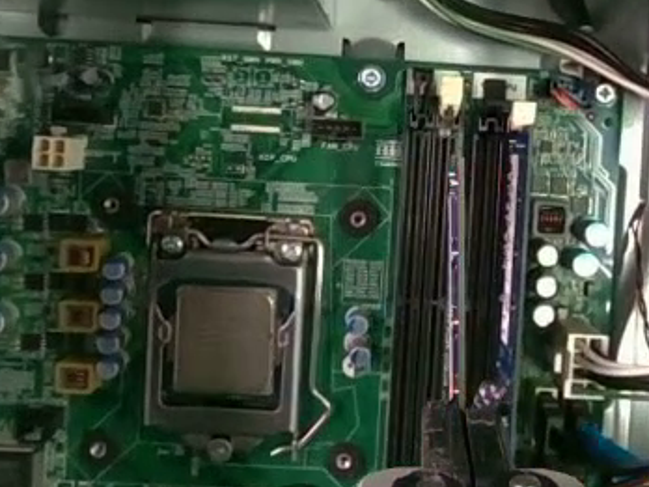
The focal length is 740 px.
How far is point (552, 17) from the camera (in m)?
0.240
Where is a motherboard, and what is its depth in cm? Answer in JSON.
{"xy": [165, 282], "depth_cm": 22.1}
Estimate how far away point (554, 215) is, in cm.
22.5
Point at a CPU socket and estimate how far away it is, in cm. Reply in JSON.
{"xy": [235, 280], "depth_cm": 22.2}
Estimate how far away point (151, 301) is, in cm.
22.0
